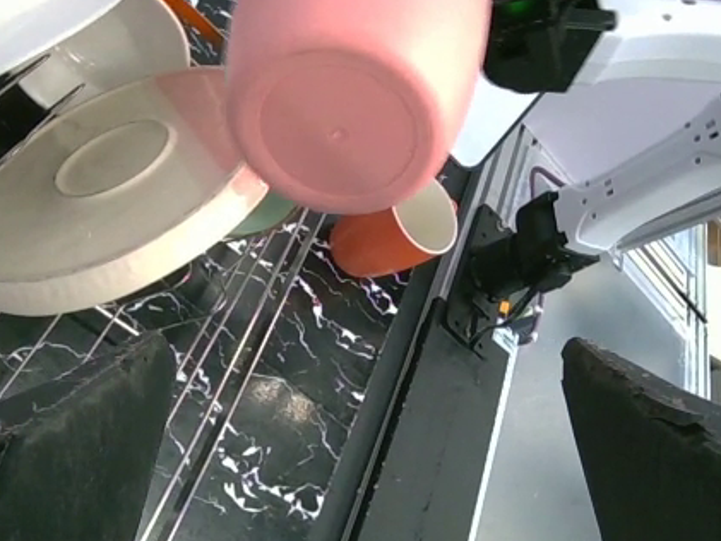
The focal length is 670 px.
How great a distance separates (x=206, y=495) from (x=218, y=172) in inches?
10.11

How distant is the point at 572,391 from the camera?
14.1 centimetres

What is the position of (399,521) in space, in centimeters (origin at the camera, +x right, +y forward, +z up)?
(3.5, 58.5, -21.9)

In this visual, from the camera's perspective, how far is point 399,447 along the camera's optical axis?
2.016 ft

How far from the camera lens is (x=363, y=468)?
0.590 meters

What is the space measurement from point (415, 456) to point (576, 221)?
10.81 inches

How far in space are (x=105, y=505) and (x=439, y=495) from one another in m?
0.553

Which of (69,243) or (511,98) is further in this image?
(511,98)

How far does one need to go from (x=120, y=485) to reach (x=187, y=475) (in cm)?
38.4

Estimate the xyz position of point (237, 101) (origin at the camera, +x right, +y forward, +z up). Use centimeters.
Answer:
(-2.8, 15.1, 3.8)

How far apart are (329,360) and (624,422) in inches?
19.42

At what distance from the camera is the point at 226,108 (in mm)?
155

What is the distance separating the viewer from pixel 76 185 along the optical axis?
14.76 inches

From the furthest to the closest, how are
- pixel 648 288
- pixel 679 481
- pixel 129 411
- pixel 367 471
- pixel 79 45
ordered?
pixel 648 288 → pixel 367 471 → pixel 79 45 → pixel 129 411 → pixel 679 481

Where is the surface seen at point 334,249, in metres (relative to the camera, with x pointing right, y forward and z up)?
(-0.024, 0.639, 0.020)

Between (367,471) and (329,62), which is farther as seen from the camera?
(367,471)

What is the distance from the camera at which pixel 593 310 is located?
3.052ft

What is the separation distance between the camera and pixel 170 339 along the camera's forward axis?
50.5cm

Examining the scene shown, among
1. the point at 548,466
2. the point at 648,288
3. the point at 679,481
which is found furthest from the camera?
the point at 648,288

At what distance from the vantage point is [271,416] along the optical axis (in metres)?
0.540

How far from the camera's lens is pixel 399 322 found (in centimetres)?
67.5

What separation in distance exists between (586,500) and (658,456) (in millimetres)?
745

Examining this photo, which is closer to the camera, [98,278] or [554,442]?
[98,278]
